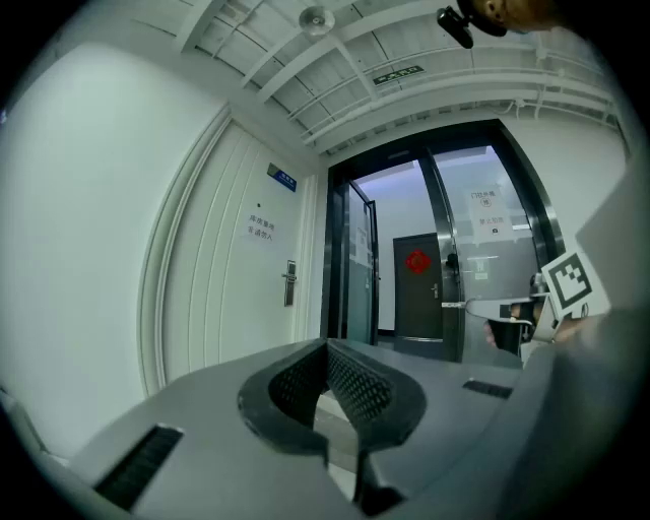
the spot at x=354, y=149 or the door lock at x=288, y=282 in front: the door lock at x=288, y=282
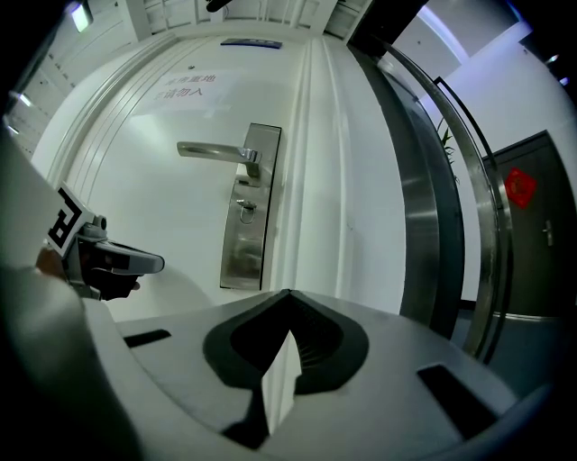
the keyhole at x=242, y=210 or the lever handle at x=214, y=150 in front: the lever handle
